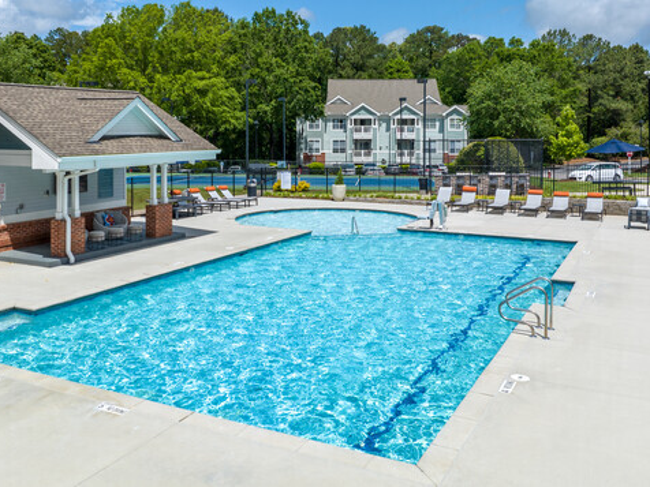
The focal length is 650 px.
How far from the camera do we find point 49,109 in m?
18.4

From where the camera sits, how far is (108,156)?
17.5 metres

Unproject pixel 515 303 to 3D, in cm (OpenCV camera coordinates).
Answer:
(426, 135, 1487)

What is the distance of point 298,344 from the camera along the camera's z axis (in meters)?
11.8

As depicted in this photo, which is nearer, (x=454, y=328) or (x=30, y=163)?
(x=454, y=328)

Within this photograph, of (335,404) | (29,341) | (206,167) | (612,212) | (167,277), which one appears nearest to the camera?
(335,404)

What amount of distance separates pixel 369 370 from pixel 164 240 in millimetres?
12308

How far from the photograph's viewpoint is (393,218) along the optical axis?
29794 millimetres

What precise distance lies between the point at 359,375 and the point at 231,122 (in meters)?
57.0

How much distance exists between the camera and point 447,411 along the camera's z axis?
9.07 m

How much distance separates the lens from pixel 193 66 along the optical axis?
62.2 meters

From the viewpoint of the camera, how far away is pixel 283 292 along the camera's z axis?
15.5m

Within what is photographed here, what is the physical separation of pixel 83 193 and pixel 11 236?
320 centimetres

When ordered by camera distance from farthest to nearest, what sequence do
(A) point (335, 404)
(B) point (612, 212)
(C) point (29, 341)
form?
1. (B) point (612, 212)
2. (C) point (29, 341)
3. (A) point (335, 404)

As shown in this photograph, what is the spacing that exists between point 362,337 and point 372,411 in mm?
3252

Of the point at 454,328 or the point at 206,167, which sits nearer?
the point at 454,328

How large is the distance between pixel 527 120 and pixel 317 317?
5645 centimetres

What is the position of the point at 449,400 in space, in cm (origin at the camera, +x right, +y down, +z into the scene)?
(179, 225, 945)

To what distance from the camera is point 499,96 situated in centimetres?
6568

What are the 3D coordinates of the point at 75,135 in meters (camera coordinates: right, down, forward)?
(-6.87, -2.97, 17.52)

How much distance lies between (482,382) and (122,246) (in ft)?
44.4

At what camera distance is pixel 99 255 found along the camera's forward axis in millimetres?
18354

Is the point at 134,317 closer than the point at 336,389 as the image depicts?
No
